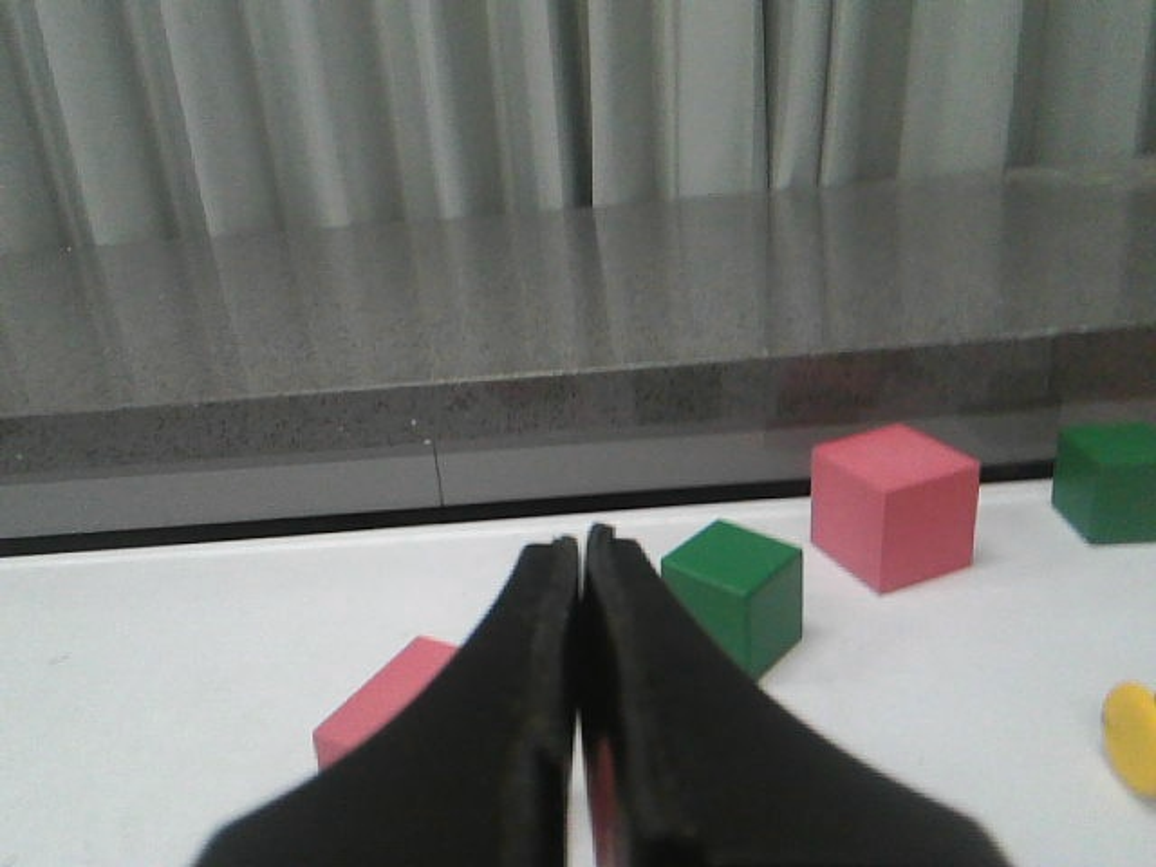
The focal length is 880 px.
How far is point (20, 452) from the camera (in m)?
0.545
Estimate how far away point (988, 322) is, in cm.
54.3
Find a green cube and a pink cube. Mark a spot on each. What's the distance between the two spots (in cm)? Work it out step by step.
Green cube: pixel (736, 578), depth: about 39.5 cm
Pink cube: pixel (893, 492), depth: about 43.9 cm
Gap across the image: about 9.2 cm
Depth gap = 43.9 - 39.5 = 4.4 cm
Straight-line distance = sqrt(gap across the image^2 + depth gap^2) = sqrt(9.2^2 + 4.4^2) = 10.2 cm
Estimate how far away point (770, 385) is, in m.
0.532
